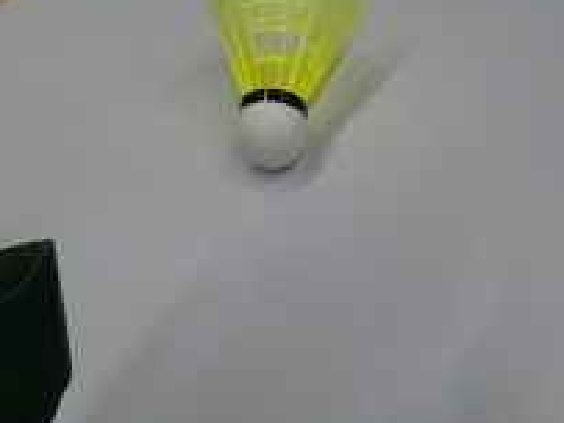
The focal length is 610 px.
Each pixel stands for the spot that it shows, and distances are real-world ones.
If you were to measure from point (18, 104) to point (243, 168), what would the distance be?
0.12 m

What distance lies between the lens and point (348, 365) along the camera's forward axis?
0.18 metres

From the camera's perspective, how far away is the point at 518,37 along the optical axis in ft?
0.92

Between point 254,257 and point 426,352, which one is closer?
point 426,352

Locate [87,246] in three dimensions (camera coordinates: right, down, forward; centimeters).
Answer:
(-7.1, 1.3, 22.5)

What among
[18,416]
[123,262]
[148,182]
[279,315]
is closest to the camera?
[18,416]

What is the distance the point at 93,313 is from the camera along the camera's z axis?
0.668 feet

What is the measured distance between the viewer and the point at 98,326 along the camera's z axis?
199 mm

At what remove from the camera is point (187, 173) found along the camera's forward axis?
24.4 cm

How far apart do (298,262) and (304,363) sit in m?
0.04

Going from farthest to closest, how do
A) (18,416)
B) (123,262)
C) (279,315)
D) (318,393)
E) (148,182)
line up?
(148,182) > (123,262) > (279,315) > (318,393) > (18,416)

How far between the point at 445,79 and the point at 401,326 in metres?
0.13

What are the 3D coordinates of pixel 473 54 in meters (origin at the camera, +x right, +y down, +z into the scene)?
(0.088, -0.071, 0.276)

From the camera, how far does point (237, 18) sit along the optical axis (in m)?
0.24

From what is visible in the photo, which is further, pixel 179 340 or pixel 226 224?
pixel 226 224

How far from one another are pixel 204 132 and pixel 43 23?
0.453ft

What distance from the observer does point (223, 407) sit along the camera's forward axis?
17.4cm

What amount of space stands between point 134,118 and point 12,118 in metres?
0.06

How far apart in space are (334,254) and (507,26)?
0.16 meters

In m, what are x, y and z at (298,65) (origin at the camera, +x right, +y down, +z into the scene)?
(0.007, -0.054, 0.232)

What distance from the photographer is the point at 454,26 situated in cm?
29.3

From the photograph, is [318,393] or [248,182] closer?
[318,393]

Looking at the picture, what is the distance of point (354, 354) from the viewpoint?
0.18 m
